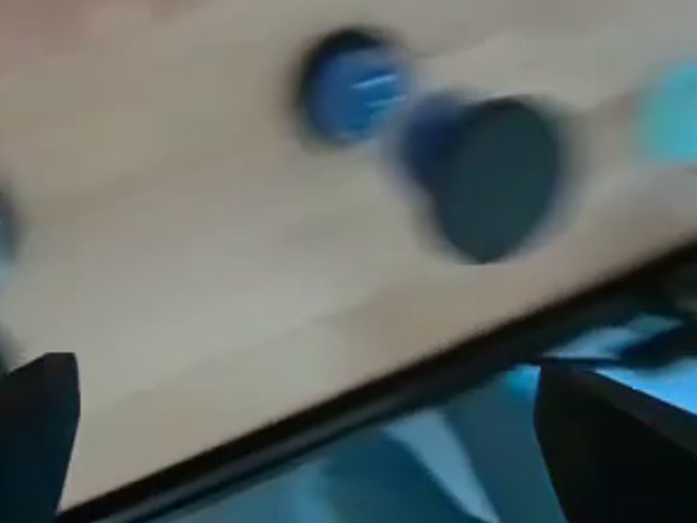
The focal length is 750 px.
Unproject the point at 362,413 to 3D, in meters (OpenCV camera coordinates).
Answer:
(0.005, 0.072, 0.360)

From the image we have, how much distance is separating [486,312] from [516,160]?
17.4 centimetres

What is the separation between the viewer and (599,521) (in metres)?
0.096

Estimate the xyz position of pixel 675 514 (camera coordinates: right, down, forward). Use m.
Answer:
(0.033, 0.026, 0.083)

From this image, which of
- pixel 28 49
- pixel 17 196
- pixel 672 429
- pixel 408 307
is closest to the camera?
pixel 672 429

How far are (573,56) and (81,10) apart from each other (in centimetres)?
19.6

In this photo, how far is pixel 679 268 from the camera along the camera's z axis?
0.395 metres

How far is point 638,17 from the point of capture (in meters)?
0.320

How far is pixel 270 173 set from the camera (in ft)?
0.936

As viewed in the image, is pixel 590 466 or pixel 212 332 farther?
pixel 212 332

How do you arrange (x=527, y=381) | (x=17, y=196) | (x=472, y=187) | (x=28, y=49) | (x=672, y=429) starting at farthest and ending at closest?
(x=527, y=381) → (x=17, y=196) → (x=28, y=49) → (x=472, y=187) → (x=672, y=429)

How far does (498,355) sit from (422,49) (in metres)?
0.161

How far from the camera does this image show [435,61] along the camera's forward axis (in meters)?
0.292

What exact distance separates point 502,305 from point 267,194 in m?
0.138

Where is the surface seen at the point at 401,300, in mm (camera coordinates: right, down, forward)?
(22, 18, 341)

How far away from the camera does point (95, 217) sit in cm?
26.4

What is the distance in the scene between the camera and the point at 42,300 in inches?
10.64

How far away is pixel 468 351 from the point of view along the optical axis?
0.374 metres

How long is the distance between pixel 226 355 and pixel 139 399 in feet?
0.137

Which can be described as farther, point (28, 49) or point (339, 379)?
point (339, 379)

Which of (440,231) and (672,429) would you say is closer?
(672,429)

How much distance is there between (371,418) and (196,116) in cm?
17.4

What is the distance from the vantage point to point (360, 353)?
0.347 m
